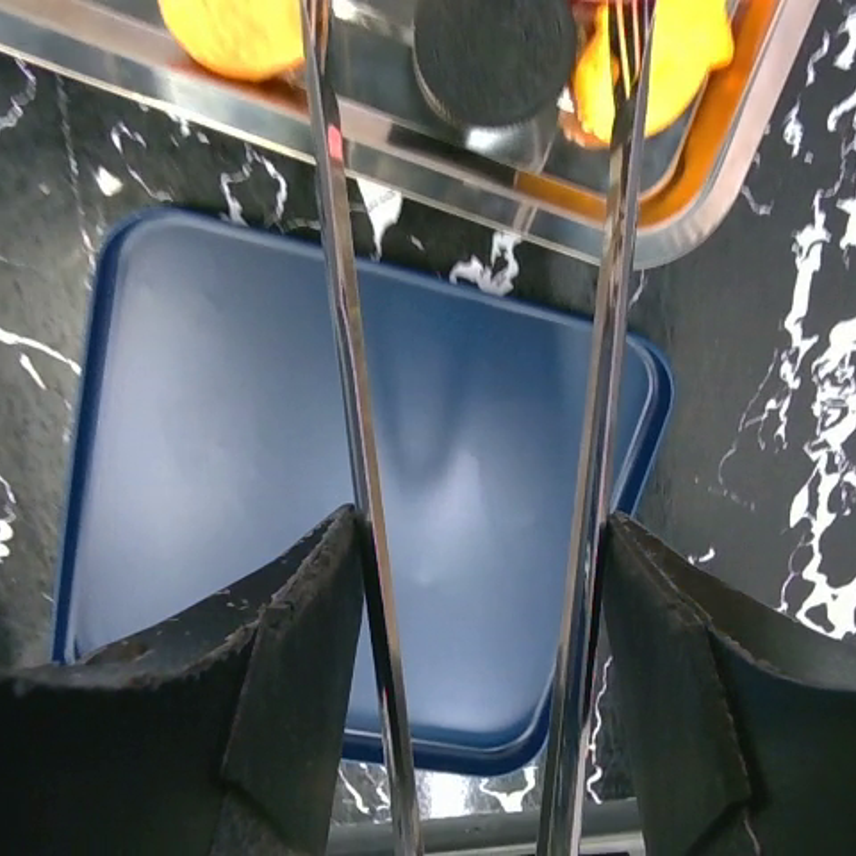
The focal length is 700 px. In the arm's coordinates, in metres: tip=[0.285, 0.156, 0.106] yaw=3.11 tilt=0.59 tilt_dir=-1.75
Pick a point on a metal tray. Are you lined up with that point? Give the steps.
Metal tray: at (115, 45)
Spot straight below the gripper: (460, 413)
Gap right in the image ≈ -0.092 m
Gap up in the image ≈ 0.110 m
Image right, in the arm's axes = (cos(yaw), sin(yaw)) = (cos(3.11), sin(3.11)) = (-1.000, 0.032)
Image up, in the arm's axes = (-sin(yaw), cos(yaw)) = (-0.032, -1.000)
Move = gap right · image right + gap up · image up = -0.092 · (-1.000, 0.032) + 0.110 · (-0.032, -1.000) = (0.088, -0.113) m
Goal = tip + move = (0.285, 0.156) + (0.088, -0.113) = (0.373, 0.043) m
Length of the move = √(0.088² + (-0.113)²) = 0.143 m
Lined up (within 0.02 m)? 0.143 ≥ 0.02, so no
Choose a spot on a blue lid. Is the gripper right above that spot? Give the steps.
Blue lid: at (209, 453)
Spot straight below the gripper: (460, 413)
Gap right in the image ≈ -0.085 m
Gap up in the image ≈ -0.011 m
Image right, in the arm's axes = (cos(yaw), sin(yaw)) = (cos(3.11), sin(3.11)) = (-1.000, 0.032)
Image up, in the arm's axes = (-sin(yaw), cos(yaw)) = (-0.032, -1.000)
Move = gap right · image right + gap up · image up = -0.085 · (-1.000, 0.032) + (-0.011) · (-0.032, -1.000) = (0.085, 0.008) m
Goal = tip + move = (0.285, 0.156) + (0.085, 0.008) = (0.370, 0.164) m
Length of the move = √(0.085² + 0.008²) = 0.085 m
Lined up (within 0.02 m)? 0.085 ≥ 0.02, so no
